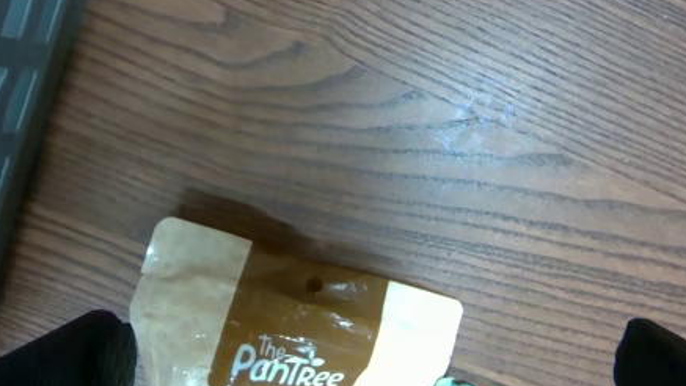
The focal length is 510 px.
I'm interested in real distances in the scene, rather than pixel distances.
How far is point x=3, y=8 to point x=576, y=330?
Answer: 287 mm
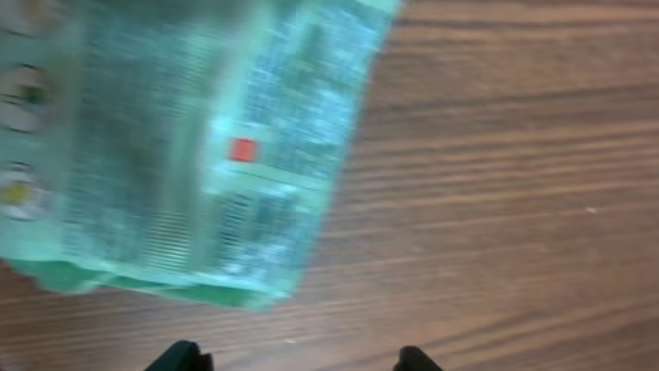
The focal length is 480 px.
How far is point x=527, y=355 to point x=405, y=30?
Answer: 153 mm
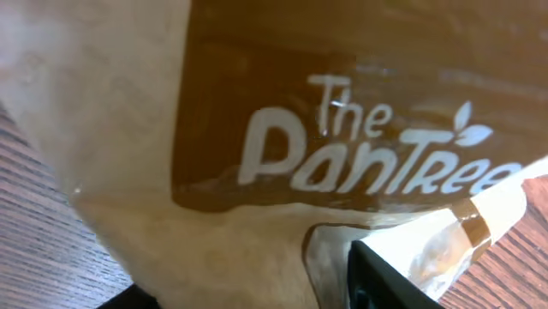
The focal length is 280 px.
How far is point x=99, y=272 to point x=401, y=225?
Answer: 106 mm
